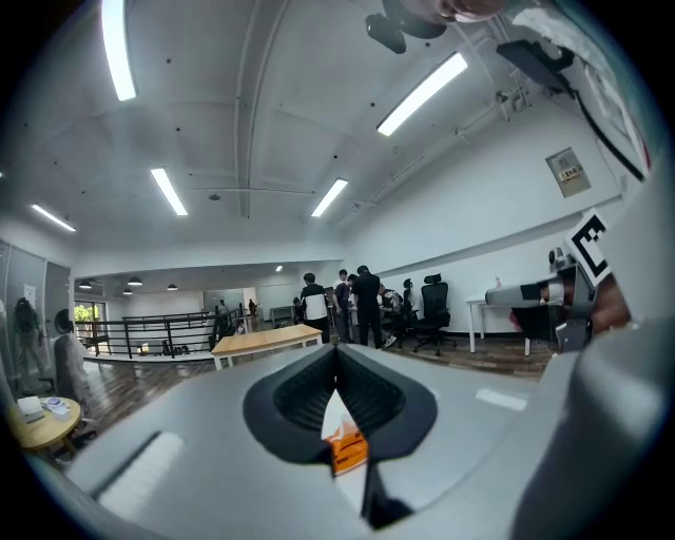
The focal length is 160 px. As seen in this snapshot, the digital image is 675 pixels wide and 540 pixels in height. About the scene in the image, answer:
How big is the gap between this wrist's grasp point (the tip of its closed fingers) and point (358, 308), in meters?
2.34

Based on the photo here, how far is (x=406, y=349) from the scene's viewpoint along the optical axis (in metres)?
2.18

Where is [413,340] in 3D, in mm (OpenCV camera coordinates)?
(1392, 1242, 2447)

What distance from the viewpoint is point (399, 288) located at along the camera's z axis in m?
3.04

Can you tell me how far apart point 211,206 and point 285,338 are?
3123 mm

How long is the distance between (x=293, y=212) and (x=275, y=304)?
9.492ft

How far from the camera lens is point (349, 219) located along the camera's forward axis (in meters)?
3.93

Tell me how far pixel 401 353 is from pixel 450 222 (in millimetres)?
2114

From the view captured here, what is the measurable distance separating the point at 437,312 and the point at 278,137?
318.8 centimetres

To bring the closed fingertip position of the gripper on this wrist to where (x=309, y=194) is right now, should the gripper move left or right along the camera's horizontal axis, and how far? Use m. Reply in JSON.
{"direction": "left", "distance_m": 0.425}

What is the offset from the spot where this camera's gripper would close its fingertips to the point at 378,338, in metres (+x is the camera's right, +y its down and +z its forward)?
(0.671, 1.013, 2.165)

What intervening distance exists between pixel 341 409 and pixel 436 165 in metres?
3.12

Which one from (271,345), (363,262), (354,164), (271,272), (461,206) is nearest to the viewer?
(271,345)

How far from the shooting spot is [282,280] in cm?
495.0

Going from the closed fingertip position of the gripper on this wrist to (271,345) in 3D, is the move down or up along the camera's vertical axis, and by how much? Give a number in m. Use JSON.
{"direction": "down", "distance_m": 0.712}

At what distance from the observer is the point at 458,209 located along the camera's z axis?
1.87 metres

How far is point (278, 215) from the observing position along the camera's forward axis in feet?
11.86

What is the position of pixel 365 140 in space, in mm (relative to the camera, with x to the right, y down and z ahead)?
(455, -1863, 1897)

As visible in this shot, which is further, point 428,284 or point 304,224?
point 304,224

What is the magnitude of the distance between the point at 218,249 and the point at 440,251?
13.764ft

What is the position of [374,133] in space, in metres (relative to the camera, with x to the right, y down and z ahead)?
(0.570, -1.896, 1.767)

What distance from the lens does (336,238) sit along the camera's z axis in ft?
14.10

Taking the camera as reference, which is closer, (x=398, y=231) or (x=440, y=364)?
(x=440, y=364)

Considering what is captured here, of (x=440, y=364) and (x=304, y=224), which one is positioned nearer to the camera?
(x=440, y=364)

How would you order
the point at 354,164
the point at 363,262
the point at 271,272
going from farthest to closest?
the point at 271,272
the point at 363,262
the point at 354,164

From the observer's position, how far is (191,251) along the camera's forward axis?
263.5 cm

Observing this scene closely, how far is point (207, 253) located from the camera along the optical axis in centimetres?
280.2
